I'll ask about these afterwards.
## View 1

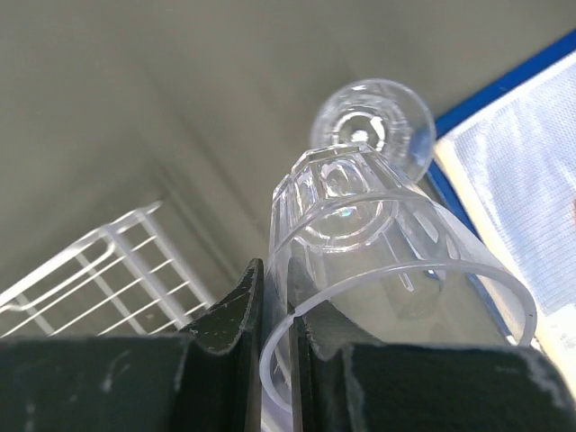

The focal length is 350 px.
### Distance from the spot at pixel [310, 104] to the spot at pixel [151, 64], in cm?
14.9 cm

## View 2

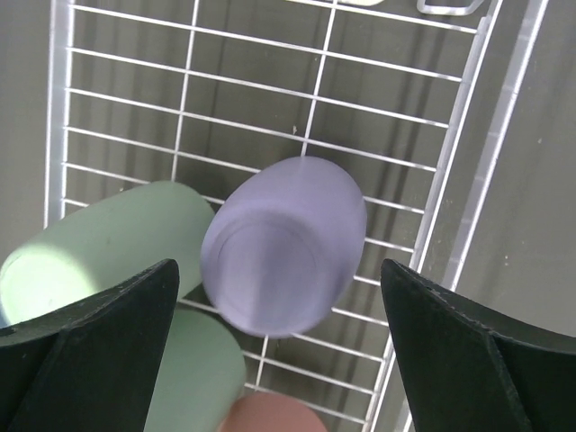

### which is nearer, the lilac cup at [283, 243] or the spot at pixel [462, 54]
the lilac cup at [283, 243]

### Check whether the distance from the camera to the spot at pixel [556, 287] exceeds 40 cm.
no

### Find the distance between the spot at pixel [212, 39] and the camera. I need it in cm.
26.0 cm

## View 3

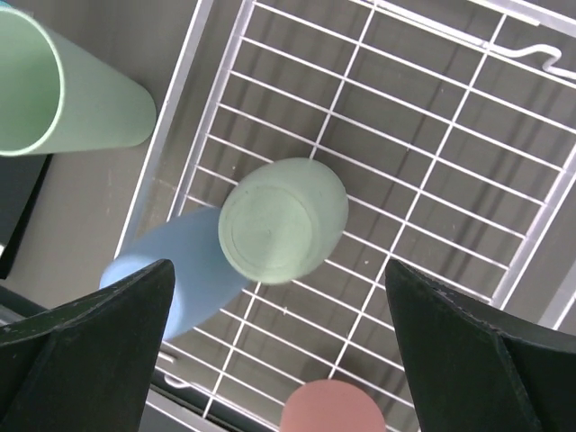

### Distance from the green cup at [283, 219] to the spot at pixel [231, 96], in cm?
19.1 cm

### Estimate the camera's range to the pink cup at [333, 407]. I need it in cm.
25.9 cm

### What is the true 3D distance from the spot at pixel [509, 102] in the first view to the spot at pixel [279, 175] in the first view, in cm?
20.9 cm

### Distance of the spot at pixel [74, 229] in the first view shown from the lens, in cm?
37.0 cm

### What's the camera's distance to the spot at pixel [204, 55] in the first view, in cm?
31.4 cm

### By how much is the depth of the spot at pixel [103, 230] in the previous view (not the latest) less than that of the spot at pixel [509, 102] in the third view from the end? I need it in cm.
13.9 cm

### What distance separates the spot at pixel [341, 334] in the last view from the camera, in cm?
32.9 cm

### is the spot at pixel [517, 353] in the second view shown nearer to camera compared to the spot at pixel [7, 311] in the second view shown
yes

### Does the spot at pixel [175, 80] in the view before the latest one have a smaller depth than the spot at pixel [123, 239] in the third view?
no

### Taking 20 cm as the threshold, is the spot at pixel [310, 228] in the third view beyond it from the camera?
no

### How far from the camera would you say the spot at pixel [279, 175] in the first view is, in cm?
33.9 cm

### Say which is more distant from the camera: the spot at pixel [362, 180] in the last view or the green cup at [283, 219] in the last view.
the spot at pixel [362, 180] in the last view

